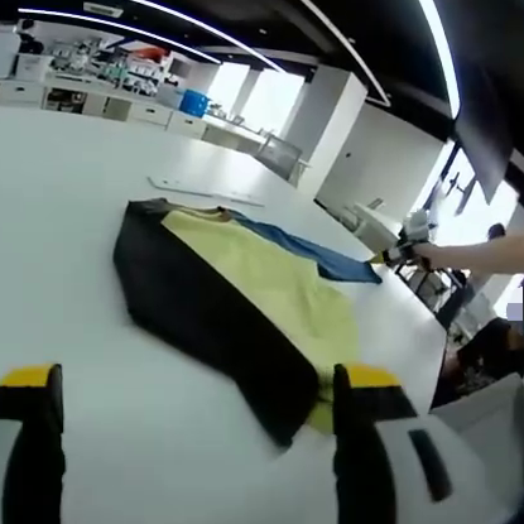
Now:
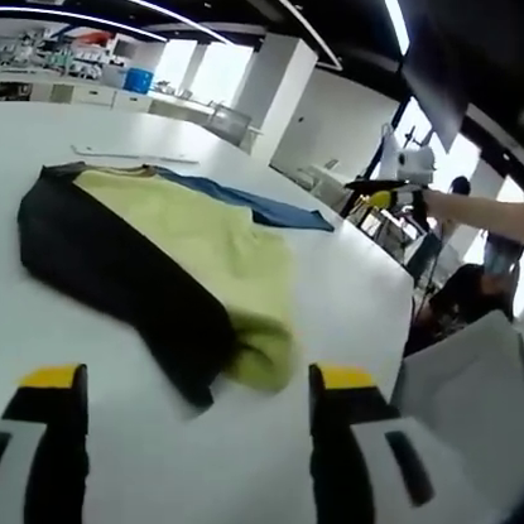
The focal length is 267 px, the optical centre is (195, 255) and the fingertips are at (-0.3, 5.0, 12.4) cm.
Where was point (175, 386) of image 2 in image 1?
[265, 432]
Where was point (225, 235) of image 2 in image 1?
[298, 289]
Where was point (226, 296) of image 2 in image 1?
[305, 350]
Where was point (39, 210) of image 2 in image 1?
[133, 250]
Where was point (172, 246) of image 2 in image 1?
[257, 298]
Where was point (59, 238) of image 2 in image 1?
[154, 281]
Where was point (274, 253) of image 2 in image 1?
[338, 309]
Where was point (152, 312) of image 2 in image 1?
[246, 364]
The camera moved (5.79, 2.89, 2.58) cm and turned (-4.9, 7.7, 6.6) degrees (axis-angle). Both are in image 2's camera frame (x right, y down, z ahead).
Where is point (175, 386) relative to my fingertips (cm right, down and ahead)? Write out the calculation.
Match in image 1: (265, 432)
Lens distortion: too large to triangulate
Estimated depth ≈ 16.0 cm
Right of the camera ≈ -1.3 cm
Down from the camera ≈ 8.7 cm
From the fingertips = (right, down, depth) − fingertips = (-1.3, 8.7, 16.0) − (-0.3, 5.0, 12.4) = (-1.0, 3.7, 3.6) cm
Between the fingers? no
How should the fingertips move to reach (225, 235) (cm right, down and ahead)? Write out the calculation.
Match in image 1: (298, 289)
Lens distortion: too large to triangulate
Estimated depth ≈ 33.7 cm
Right of the camera = (x − centre x) × depth / focal length = (225 − 195) × 33.7 / 267 = 3.8 cm
Down from the camera = (y − centre y) × depth / focal length = (235 − 255) × 33.7 / 267 = -2.5 cm
From the fingertips = (right, down, depth) − fingertips = (3.8, -2.5, 33.7) − (-0.3, 5.0, 12.4) = (4.1, -7.5, 21.3) cm
Between the fingers? no
